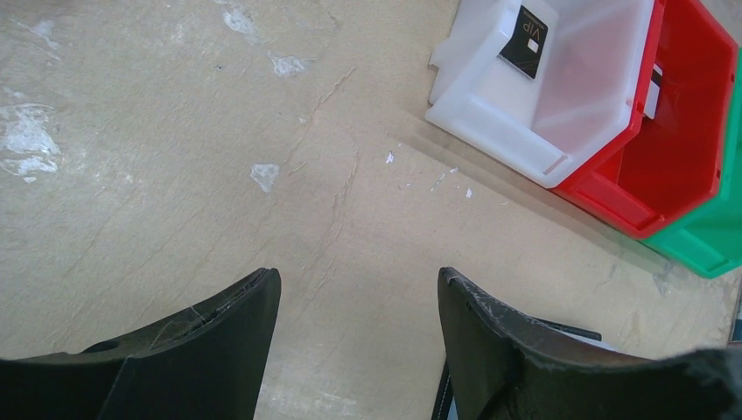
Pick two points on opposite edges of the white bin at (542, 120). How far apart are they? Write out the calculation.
Physical size ≈ 13.9 cm
Opposite edges: (430, 58), (633, 100)
Size in the image = √((633 - 430)² + (100 - 58)²) = 207 px
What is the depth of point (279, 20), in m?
0.229
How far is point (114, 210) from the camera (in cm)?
18.9
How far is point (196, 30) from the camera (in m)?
0.208
